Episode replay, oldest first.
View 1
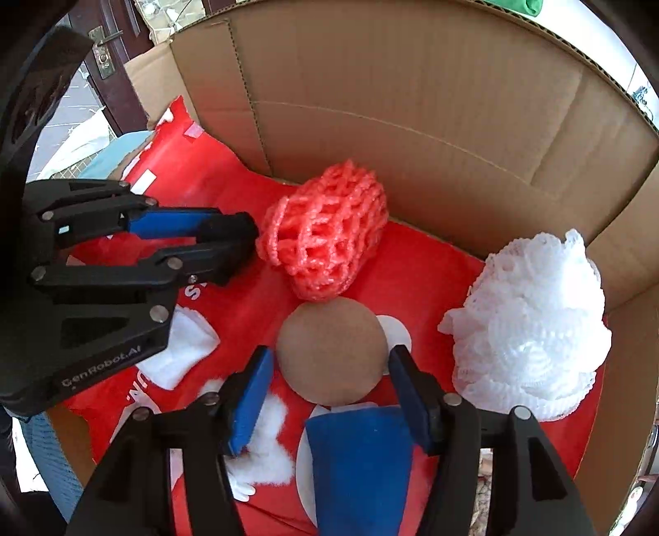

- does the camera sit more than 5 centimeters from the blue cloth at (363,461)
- yes
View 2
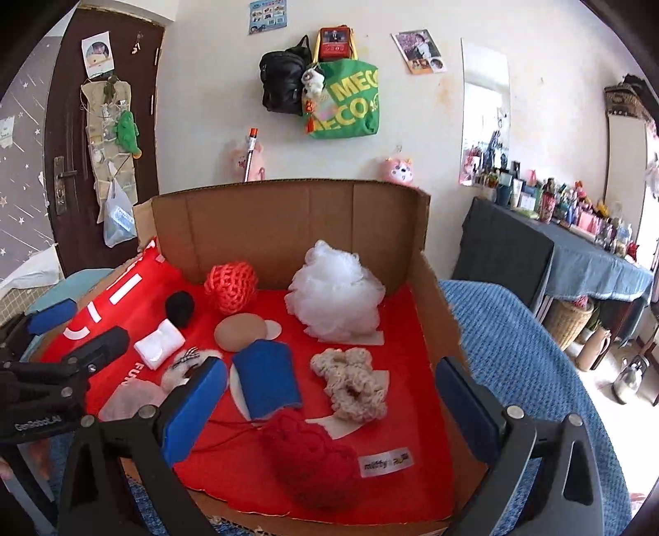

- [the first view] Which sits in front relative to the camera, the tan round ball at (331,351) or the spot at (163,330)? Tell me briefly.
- It looks like the spot at (163,330) is nearer.
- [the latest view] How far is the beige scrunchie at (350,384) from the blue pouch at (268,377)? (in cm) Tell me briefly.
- They're about 6.4 centimeters apart.
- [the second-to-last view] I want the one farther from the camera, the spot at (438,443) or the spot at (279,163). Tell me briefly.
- The spot at (279,163) sits farther back.
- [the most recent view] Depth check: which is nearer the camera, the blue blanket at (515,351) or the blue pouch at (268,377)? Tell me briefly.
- That's the blue pouch.
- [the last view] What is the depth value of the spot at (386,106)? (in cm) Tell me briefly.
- Its depth is about 96.0 centimeters.
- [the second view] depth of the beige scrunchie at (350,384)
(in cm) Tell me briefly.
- Roughly 16.9 centimeters from the viewpoint.
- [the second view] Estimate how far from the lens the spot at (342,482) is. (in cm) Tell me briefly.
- Roughly 10.3 centimeters.
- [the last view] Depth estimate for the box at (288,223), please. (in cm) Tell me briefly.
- I'd say 27.8 centimeters.
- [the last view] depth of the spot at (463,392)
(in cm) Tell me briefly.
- 7.8 centimeters from the camera.
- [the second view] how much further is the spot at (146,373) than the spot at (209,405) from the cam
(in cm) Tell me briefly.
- I'd say 10.0 centimeters.
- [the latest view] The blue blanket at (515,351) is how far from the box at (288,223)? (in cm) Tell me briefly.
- About 29.5 centimeters.
